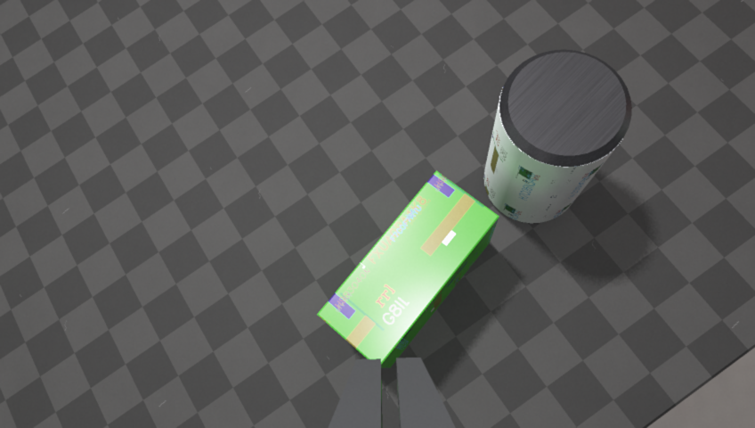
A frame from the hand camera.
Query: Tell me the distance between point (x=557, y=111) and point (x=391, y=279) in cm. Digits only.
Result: 12.8
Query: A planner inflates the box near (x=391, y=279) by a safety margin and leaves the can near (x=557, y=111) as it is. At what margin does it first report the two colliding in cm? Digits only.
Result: 2.2
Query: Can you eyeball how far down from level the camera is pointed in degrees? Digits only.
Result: 73
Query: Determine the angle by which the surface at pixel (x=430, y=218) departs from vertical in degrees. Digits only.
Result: 90
